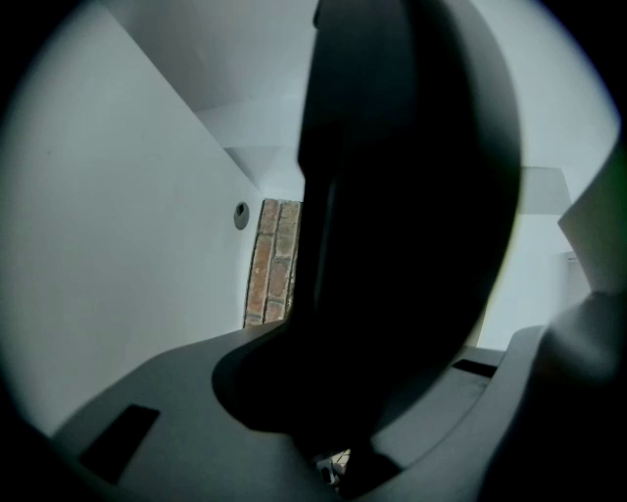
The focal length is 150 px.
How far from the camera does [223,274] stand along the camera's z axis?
31.7 cm

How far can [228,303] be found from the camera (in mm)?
349
